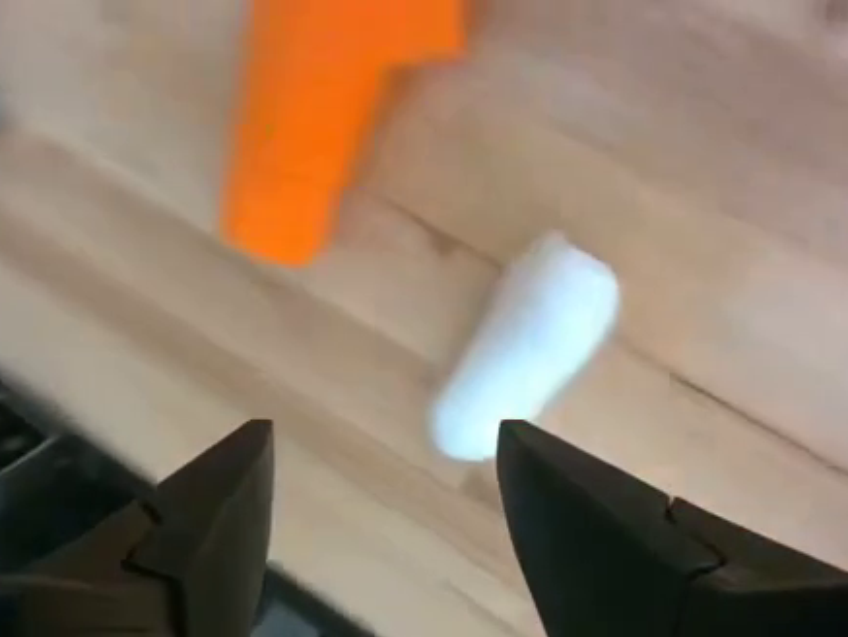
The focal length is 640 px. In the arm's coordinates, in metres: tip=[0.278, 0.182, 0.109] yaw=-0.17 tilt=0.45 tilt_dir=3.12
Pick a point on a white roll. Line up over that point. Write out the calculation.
White roll: at (548, 321)
Going straight down, the gripper lands at: (536, 265)
Offset right in the picture ≈ 0.008 m
Offset up in the picture ≈ -0.015 m
Picture right, in the arm's axes = (cos(yaw), sin(yaw)) = (cos(-0.17), sin(-0.17)) = (0.986, -0.169)
Picture up, in the arm's axes = (-sin(yaw), cos(yaw)) = (0.169, 0.986)
Move = offset right · picture right + offset up · picture up = 0.008 · (0.986, -0.169) + (-0.015) · (0.169, 0.986) = (0.005, -0.016) m
New position = tip + move = (0.278, 0.182) + (0.005, -0.016) = (0.283, 0.166) m
Length of the move = √(0.005² + (-0.016)²) = 0.017 m
Already lined up (within 0.02 m)? 0.017 < 0.02, so yes
